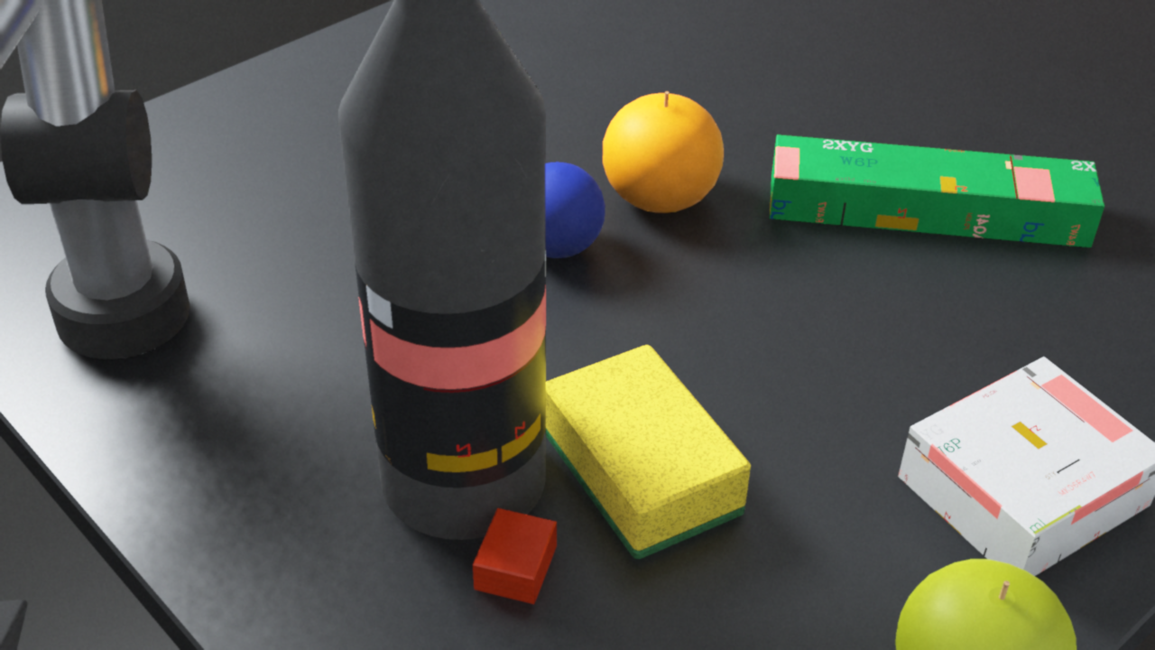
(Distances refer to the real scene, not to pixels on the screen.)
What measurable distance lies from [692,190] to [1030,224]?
216 millimetres

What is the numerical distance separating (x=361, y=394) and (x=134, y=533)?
146 millimetres

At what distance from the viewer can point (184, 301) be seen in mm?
849

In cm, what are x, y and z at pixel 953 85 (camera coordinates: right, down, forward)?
(27.6, -17.6, 106.2)

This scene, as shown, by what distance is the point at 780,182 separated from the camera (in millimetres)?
920

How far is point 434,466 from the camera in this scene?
0.704 meters

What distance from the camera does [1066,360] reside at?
2.773 ft

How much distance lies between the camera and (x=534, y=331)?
0.675m

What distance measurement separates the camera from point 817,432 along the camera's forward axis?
2.622 feet

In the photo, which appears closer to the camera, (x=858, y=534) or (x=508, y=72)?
(x=508, y=72)

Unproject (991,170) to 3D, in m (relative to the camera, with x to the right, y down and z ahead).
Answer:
(0.265, -0.099, 0.925)

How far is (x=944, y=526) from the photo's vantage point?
751 millimetres

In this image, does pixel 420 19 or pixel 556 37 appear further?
pixel 556 37

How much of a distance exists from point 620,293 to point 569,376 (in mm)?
122

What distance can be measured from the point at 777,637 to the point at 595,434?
0.447 ft

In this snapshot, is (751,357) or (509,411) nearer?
(509,411)

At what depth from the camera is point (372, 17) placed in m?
1.122
